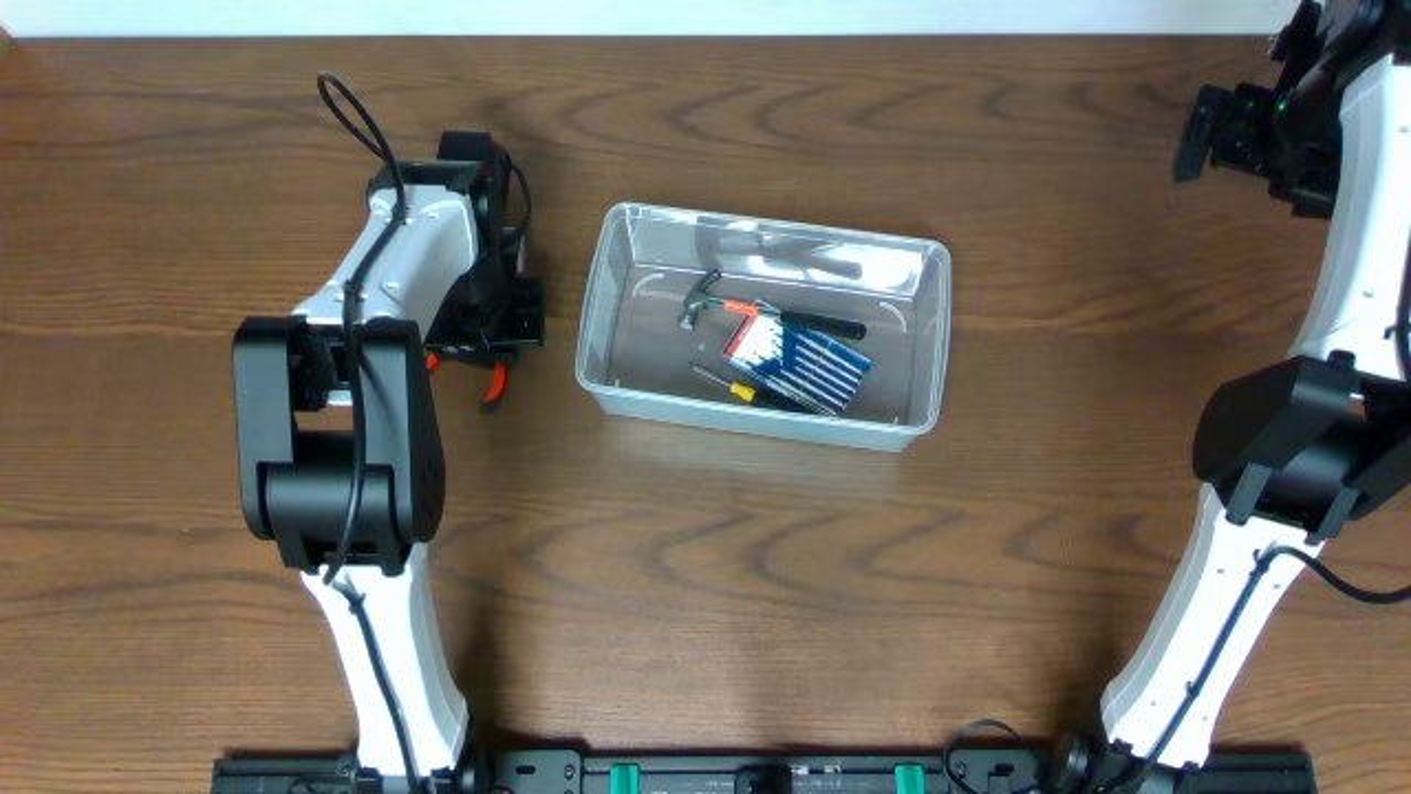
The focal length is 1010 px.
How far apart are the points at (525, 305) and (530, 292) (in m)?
0.014
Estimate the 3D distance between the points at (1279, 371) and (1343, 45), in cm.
20.2
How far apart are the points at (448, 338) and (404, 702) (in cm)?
33.4
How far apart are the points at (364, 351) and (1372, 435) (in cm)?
55.8
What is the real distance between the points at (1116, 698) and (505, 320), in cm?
55.0
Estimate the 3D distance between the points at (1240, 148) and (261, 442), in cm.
67.8
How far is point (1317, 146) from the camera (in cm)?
67.1
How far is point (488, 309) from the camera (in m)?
0.820
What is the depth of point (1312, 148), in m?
0.672
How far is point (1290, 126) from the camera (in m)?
0.673
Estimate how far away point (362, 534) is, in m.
0.545
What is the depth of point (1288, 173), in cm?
71.0
